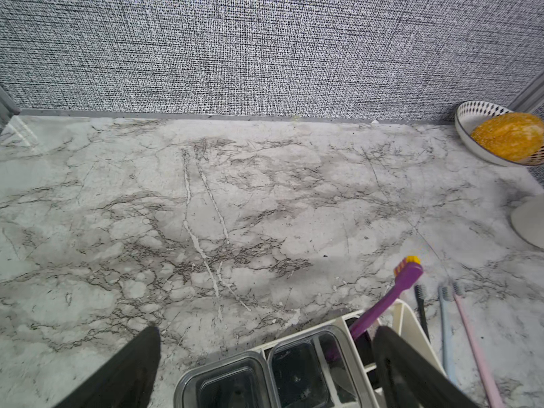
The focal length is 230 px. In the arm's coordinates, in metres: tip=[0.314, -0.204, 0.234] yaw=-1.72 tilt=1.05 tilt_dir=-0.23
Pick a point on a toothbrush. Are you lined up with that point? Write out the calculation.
Toothbrush: at (482, 364)
Spot straight below the gripper: (239, 356)
Error right in the image ≈ 0.327 m
Error up in the image ≈ -0.010 m
Image right, in the arm's axes = (cos(yaw), sin(yaw)) = (cos(-1.72), sin(-1.72)) = (-0.149, -0.989)
Image up, in the arm's axes = (-sin(yaw), cos(yaw)) = (0.989, -0.149)
Move = error right × image right + error up × image up = 0.327 × (-0.149, -0.989) + (-0.010) × (0.989, -0.149) = (-0.059, -0.322) m
Goal = tip + move = (0.314, -0.204) + (-0.059, -0.322) = (0.255, -0.526) m
Length of the move = √((-0.059)² + (-0.322)²) = 0.327 m
Lined up (within 0.02 m)? 0.327 ≥ 0.02, so no
